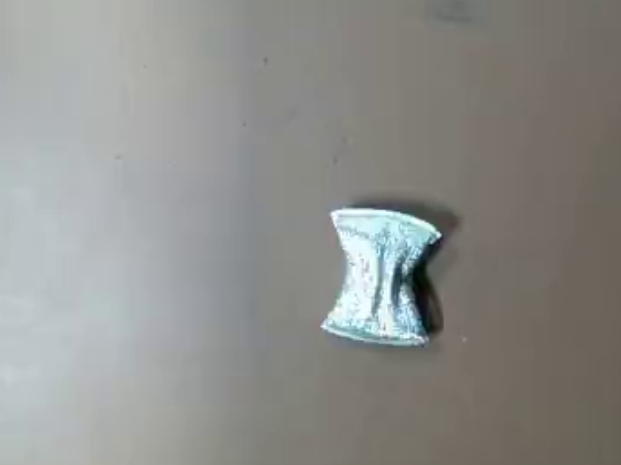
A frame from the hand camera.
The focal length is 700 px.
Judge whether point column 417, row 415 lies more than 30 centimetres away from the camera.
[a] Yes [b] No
[a] Yes
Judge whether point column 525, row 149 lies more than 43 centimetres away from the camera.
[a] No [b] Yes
[b] Yes
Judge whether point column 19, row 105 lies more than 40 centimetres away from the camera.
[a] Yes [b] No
[a] Yes
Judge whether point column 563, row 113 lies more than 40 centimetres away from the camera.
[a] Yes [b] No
[a] Yes
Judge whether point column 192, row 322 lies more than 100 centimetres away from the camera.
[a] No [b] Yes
[a] No
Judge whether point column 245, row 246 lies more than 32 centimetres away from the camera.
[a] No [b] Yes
[b] Yes
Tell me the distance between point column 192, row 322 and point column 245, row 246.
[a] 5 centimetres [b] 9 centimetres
[b] 9 centimetres
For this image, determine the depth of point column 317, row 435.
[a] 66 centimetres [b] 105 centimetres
[a] 66 centimetres
